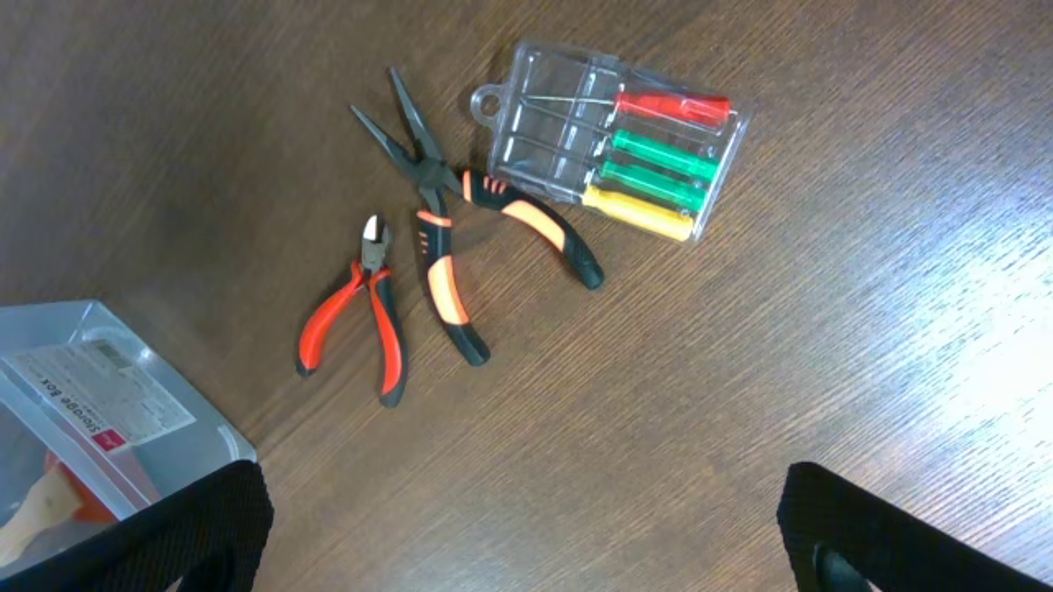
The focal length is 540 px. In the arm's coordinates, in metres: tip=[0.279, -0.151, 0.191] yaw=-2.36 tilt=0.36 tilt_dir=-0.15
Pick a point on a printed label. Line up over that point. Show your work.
Printed label: pixel (101, 392)
Going straight down, the gripper lands at: (604, 307)
Gap right in the image ≈ -0.284 m
Gap up in the image ≈ -0.053 m
Image right, in the arm's axes = (cos(yaw), sin(yaw)) = (cos(-2.36), sin(-2.36)) = (-0.710, -0.704)
Image up, in the arm's axes = (-sin(yaw), cos(yaw)) = (0.704, -0.710)
Move = gap right × image right + gap up × image up = -0.284 × (-0.710, -0.704) + (-0.053) × (0.704, -0.710) = (0.164, 0.238) m
New position = tip + move = (0.279, -0.151) + (0.164, 0.238) = (0.443, 0.087) m
Length of the move = √(0.164² + 0.238²) = 0.289 m
Already lined up (within 0.02 m)? 0.289 ≥ 0.02, so no
